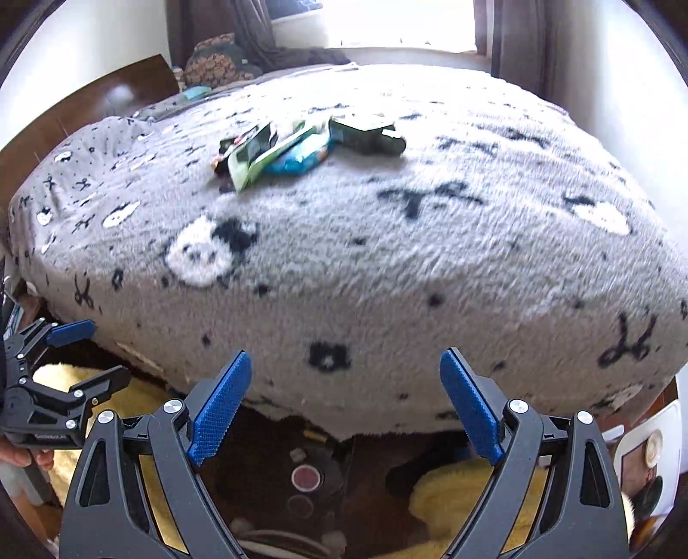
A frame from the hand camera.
Between the surface at (261, 378) and the surface at (208, 390), which is further from where the shot was taken? It's the surface at (261, 378).
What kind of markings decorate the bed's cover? It has black and white panda faces along with small dark shapes.
How far into the scene is the blanket seen at (387, 267), counting from the camera? I'd say 16.0 cm.
Depth reading at the surface at (409, 379)? Looks like 16.1 cm.
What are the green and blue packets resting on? They are resting on the blanket that covers the bed.
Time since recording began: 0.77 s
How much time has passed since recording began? 0.77 s have passed since recording began.
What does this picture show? A gripper with blue-padded fingers faces a bed covered by a fuzzy grey blanket, with a few crumpled wrappers or packets lying on top.
